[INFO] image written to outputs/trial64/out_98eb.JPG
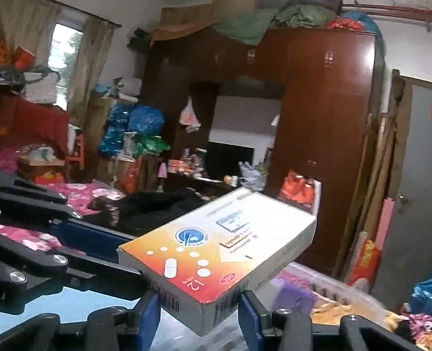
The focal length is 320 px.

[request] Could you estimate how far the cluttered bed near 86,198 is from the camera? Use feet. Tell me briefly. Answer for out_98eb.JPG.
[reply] Maybe 6.5 feet.
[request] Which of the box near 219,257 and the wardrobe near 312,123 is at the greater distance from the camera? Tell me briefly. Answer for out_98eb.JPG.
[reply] The more distant is the wardrobe.
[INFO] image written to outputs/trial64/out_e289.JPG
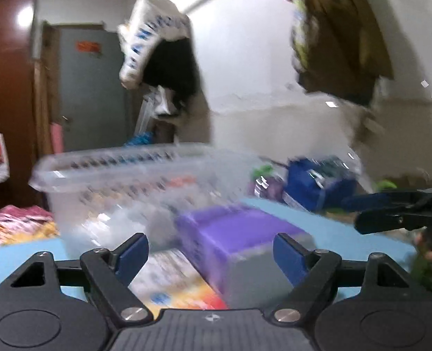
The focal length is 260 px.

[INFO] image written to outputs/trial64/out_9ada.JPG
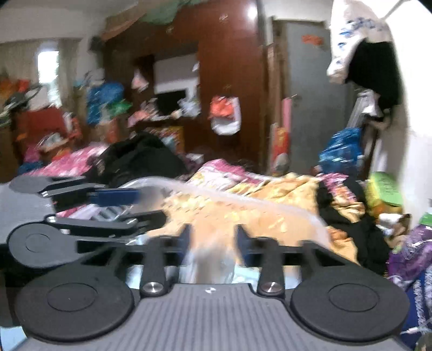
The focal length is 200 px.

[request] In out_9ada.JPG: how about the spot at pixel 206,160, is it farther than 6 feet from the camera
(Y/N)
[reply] Y
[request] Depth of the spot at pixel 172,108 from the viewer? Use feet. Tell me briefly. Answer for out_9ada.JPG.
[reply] It's about 9.0 feet away.
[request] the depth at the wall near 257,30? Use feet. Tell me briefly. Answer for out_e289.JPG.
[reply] Approximately 3.5 feet.
